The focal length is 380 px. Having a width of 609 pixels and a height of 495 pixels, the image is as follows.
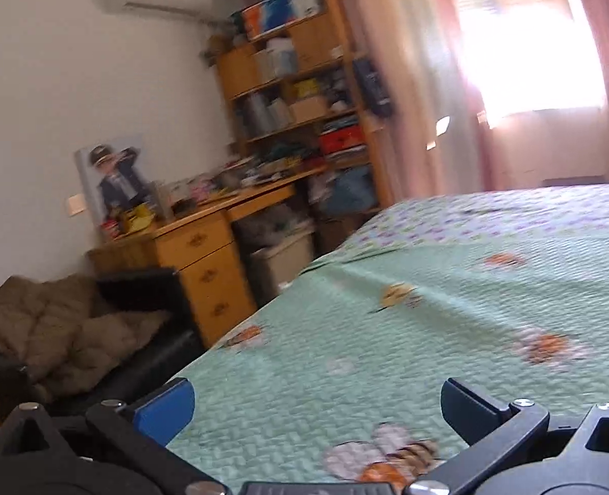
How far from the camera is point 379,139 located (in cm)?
242.3

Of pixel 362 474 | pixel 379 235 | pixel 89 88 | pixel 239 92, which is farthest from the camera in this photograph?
pixel 239 92

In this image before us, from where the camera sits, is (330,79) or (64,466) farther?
(330,79)

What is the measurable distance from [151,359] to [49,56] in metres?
1.612

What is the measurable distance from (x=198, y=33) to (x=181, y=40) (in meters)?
0.225

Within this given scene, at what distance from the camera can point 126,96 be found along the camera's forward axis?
1.897 metres

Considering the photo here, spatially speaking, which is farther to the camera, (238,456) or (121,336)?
(121,336)

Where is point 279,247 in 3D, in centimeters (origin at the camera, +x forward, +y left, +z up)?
(228.6, 14.6, 0.1)

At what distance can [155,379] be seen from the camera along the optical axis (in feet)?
3.602

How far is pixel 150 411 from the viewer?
0.099 meters

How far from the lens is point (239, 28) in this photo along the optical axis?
8.132ft

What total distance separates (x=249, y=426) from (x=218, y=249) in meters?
1.225

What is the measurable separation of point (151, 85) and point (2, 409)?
6.361ft

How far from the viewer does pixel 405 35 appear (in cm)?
224.8

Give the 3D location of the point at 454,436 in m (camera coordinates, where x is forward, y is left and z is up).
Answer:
(0.383, -0.176, -0.218)

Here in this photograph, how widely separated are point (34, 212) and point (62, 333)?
705mm

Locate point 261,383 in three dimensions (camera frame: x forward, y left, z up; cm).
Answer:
(60.6, 7.4, -22.6)

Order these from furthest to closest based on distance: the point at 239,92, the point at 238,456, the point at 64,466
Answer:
the point at 239,92 → the point at 238,456 → the point at 64,466

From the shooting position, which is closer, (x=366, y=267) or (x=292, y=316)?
(x=292, y=316)

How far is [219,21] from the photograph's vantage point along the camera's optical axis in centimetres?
256.7

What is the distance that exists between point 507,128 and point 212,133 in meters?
2.027

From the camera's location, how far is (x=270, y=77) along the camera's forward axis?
2456 mm

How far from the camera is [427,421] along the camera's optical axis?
42.2cm
